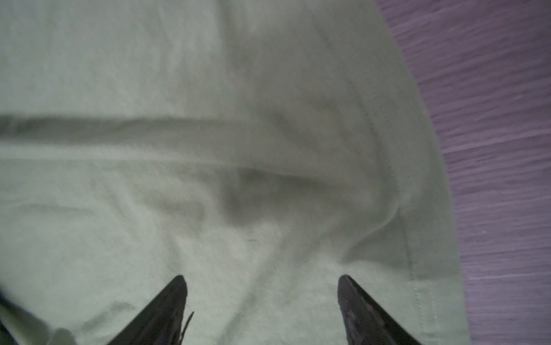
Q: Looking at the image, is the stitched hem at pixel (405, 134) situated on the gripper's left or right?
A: right
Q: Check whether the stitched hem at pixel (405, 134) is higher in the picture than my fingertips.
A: yes
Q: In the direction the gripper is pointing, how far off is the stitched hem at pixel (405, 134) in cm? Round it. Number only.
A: 3
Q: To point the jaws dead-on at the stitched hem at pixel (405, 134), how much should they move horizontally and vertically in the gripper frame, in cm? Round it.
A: right: 7; up: 6
